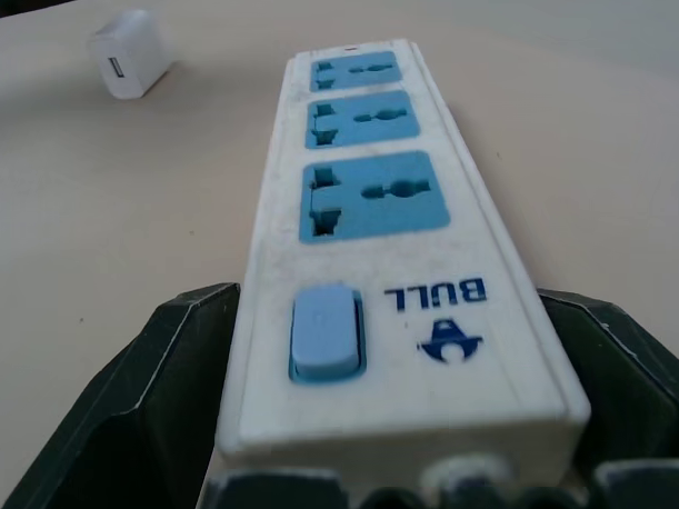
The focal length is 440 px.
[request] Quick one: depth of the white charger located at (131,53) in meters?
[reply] 0.248 m.
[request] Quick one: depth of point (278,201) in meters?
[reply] 0.101 m.
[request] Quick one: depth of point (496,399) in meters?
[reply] 0.063 m.
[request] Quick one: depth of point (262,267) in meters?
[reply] 0.086 m.
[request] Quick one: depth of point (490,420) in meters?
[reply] 0.062 m.
